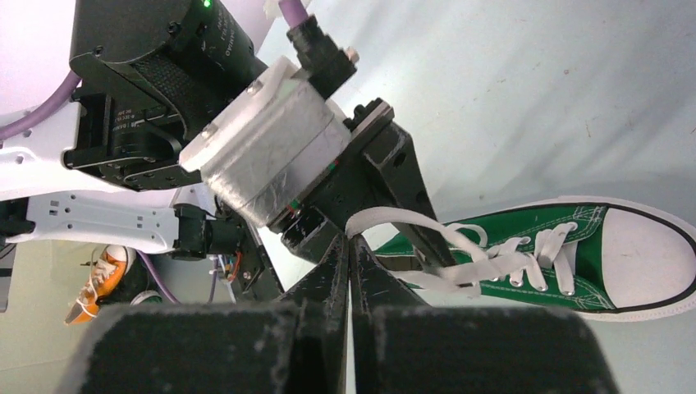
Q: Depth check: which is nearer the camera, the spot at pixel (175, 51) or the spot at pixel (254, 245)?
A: the spot at pixel (175, 51)
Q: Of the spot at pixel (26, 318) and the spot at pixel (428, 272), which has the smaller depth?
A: the spot at pixel (428, 272)
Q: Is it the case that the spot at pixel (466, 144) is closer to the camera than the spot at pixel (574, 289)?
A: no
